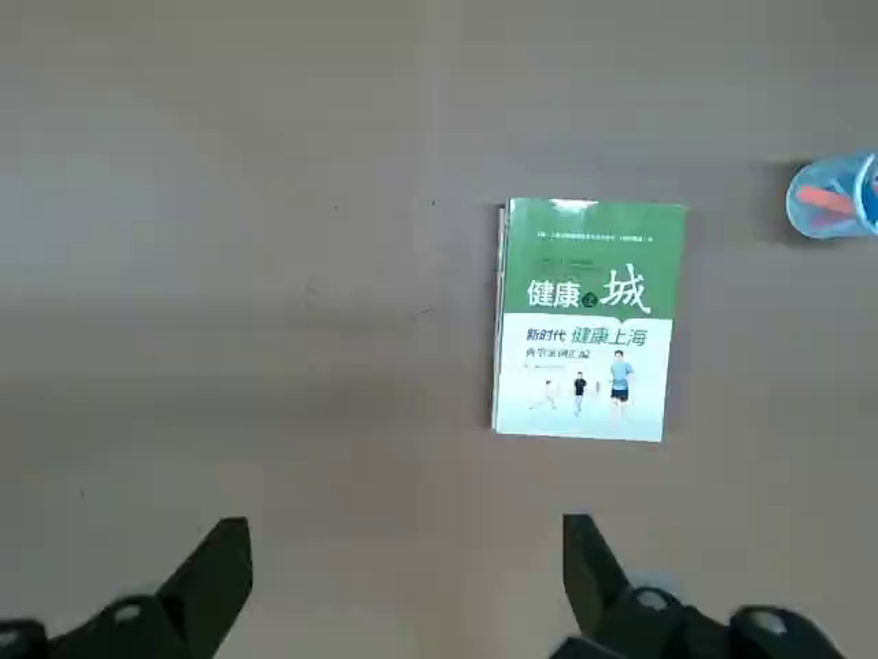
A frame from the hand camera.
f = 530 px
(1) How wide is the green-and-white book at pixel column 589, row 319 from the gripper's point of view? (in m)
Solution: 0.180
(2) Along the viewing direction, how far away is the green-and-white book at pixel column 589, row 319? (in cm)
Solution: 53.5
